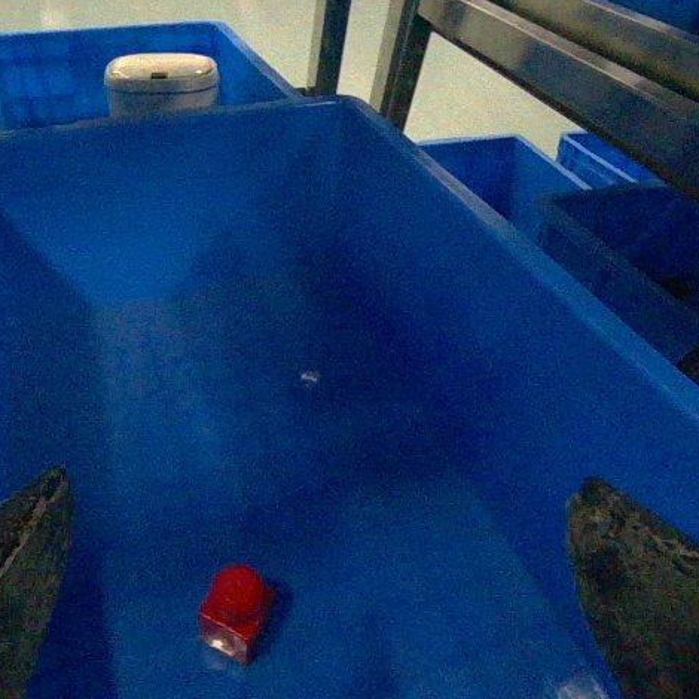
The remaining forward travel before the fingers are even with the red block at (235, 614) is 115 mm.
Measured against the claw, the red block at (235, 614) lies left.
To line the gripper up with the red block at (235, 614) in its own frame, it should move 27 mm left and 195 mm down.
